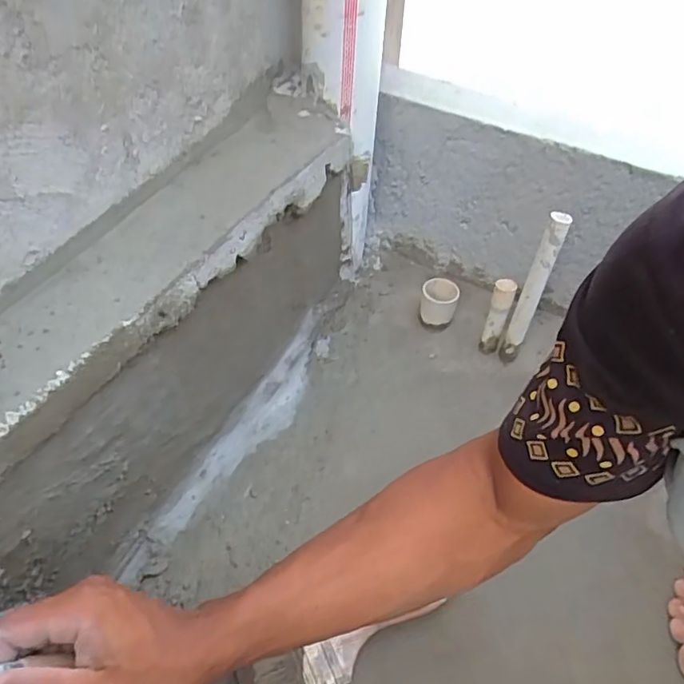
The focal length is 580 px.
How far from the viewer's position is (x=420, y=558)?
404 millimetres

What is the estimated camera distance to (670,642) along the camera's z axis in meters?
0.523

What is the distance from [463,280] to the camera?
811 mm

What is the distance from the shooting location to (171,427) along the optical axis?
1.754 ft

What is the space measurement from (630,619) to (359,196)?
533mm

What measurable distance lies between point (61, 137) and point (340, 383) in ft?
1.318

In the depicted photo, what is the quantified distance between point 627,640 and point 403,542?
0.934ft

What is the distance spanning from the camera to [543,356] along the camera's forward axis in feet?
2.444

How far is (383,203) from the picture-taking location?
0.789 m

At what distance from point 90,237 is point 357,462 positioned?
13.90 inches

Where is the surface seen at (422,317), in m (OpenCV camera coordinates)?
(0.104, -0.032, 0.752)

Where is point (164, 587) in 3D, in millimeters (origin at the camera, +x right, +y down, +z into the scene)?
(-165, 229, 540)

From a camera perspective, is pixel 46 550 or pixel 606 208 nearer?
pixel 46 550

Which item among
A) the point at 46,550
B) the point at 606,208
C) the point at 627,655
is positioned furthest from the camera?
the point at 606,208

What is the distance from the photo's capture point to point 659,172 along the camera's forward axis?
60.3cm

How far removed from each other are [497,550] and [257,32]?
515 millimetres

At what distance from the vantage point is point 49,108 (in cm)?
40.2

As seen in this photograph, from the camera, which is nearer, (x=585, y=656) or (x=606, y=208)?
(x=585, y=656)

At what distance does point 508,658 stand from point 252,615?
10.73 inches

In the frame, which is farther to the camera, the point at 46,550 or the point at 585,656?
the point at 585,656

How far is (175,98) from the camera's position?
0.499 meters

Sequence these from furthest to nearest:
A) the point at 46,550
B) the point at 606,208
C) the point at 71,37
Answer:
the point at 606,208 > the point at 46,550 > the point at 71,37

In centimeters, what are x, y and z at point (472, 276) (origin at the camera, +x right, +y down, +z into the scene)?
(18.1, -9.0, 80.6)
